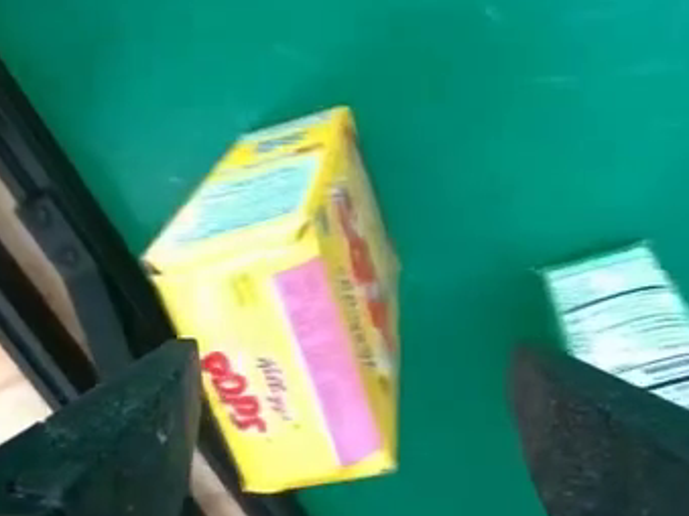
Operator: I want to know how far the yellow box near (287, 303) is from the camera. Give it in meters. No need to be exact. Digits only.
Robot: 0.16
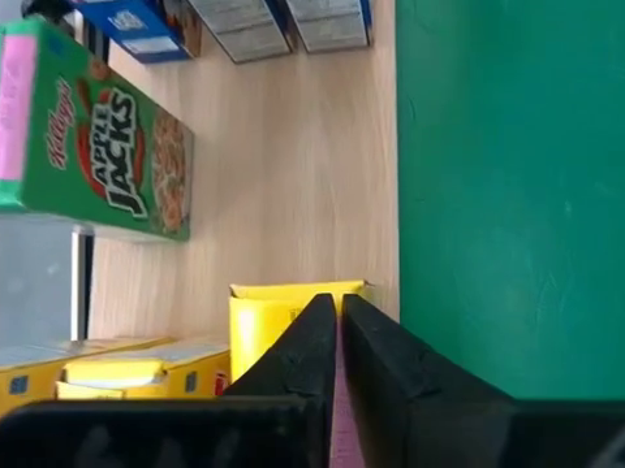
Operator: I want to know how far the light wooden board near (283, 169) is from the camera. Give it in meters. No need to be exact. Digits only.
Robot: 0.25
